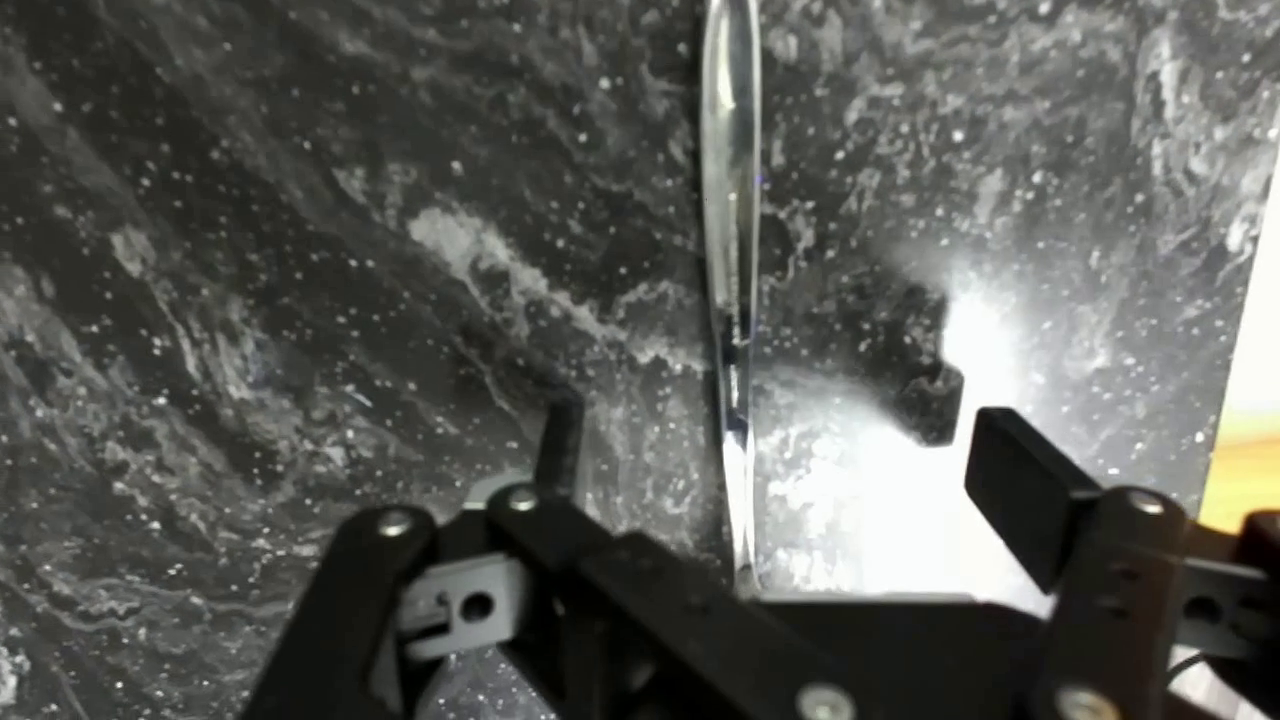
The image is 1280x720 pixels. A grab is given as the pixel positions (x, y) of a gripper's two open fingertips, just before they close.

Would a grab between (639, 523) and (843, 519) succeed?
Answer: No

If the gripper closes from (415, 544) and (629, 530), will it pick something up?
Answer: No

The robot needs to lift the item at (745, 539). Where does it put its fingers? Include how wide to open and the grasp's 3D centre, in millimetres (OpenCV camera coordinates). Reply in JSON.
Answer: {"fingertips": [[668, 563], [814, 544]], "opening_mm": 35, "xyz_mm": [23, 45, 172]}

